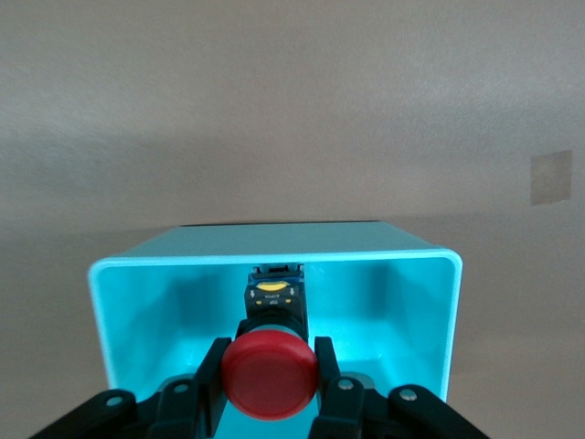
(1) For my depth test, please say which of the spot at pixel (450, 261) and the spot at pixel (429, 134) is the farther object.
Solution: spot at pixel (429, 134)
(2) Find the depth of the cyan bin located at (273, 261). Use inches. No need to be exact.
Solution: 5
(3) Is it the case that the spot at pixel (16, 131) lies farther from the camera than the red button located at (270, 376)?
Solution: Yes
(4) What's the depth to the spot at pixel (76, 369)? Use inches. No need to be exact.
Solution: 9
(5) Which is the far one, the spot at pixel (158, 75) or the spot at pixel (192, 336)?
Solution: spot at pixel (192, 336)
